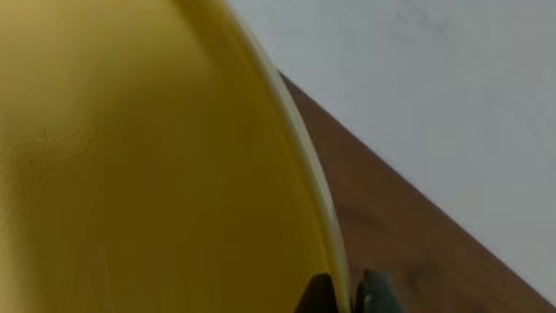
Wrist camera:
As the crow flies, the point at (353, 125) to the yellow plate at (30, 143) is 43.2 cm.
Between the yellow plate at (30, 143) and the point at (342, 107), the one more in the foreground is the yellow plate at (30, 143).
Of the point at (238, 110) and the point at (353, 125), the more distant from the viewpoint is the point at (353, 125).
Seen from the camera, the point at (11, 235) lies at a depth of 14.3 cm.
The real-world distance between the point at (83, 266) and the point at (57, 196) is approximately 1.6 cm.
